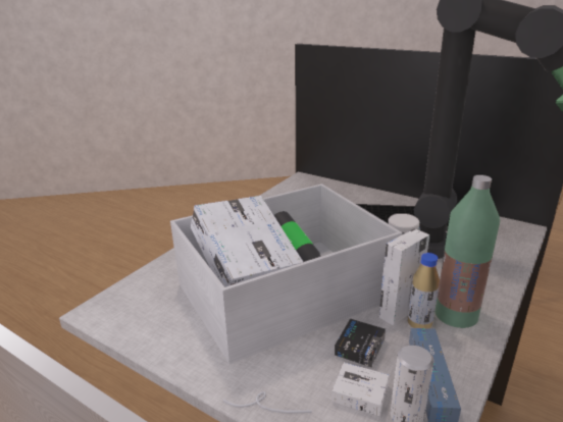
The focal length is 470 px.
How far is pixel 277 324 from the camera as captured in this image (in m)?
0.910

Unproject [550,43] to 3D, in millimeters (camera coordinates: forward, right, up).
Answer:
(877, 488, 304)

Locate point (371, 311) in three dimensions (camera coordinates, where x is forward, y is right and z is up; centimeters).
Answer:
(102.2, 19.4, -21.7)

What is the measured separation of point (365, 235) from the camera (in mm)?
1089

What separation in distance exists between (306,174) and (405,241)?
0.832m

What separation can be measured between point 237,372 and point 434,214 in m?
0.610

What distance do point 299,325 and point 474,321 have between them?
360 millimetres

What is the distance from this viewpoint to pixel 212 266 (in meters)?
0.954

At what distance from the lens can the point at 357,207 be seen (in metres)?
1.092

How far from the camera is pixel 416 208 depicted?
1.173m

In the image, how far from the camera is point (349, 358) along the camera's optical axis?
89.0 centimetres

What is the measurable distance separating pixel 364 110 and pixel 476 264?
2.458 ft

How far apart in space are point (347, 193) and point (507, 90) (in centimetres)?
55.2

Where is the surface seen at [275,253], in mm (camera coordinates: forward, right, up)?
(955, -11, -85)

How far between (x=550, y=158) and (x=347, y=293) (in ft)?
2.360

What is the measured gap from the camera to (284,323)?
0.917 m

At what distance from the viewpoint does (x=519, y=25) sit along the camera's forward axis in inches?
34.97

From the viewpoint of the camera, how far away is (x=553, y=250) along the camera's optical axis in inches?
101.03
